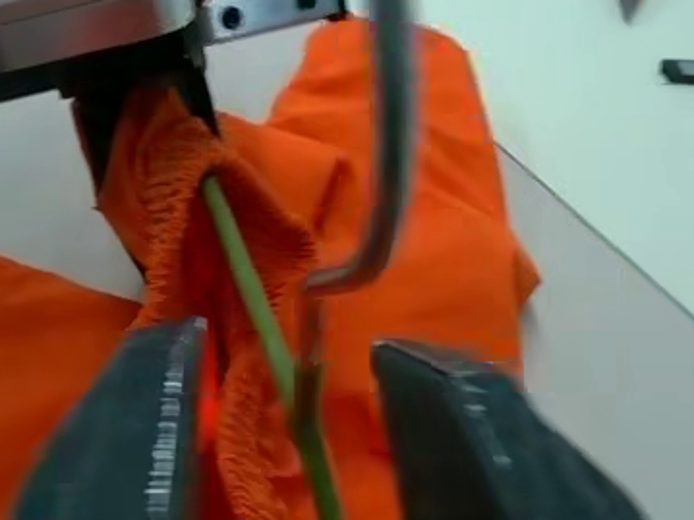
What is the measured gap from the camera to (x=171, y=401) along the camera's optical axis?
7.1 centimetres

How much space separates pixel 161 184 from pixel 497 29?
0.335m

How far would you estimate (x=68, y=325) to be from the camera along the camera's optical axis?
246 millimetres

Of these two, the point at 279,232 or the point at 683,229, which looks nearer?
the point at 279,232

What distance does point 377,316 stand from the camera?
26.2 centimetres

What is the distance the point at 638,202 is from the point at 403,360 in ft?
1.035

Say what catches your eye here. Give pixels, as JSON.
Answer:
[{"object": "wire hanger", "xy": [285, 387]}]

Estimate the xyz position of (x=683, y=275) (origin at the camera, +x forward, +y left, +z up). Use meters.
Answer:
(0.349, -0.141, -0.007)

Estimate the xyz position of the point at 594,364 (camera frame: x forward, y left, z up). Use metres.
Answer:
(0.309, -0.094, -0.040)

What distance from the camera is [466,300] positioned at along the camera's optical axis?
26.8 centimetres

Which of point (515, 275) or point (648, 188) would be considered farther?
point (648, 188)

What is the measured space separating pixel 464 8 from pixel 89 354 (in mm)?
327

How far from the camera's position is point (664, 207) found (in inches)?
14.89

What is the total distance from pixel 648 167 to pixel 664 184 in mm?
13

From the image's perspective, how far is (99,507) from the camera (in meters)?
0.059

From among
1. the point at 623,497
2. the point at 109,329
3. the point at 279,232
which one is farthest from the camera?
the point at 109,329

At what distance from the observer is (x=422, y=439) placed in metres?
0.084

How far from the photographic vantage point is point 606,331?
1.053ft
